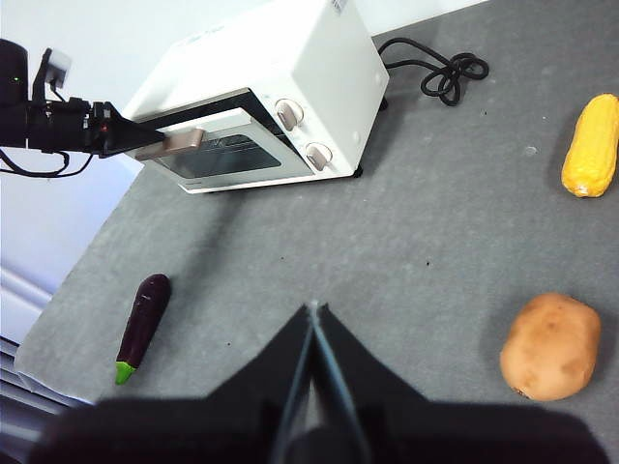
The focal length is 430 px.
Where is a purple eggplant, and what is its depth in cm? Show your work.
Pixel: (143, 324)
Endpoints: (115, 380), (163, 274)
Apparent size = √((163 − 115)² + (380 − 274)²) = 116 px
Actual size ≈ 16.8 cm
Depth = focal length × actual size ÷ apparent size = 430 × 16.8 ÷ 116 = 62.3 cm
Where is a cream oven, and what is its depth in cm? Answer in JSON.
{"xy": [281, 68], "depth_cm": 49.3}
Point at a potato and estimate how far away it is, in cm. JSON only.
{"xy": [551, 346], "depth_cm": 33.0}
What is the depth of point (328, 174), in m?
0.617
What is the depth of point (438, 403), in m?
0.061
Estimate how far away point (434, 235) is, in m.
0.508
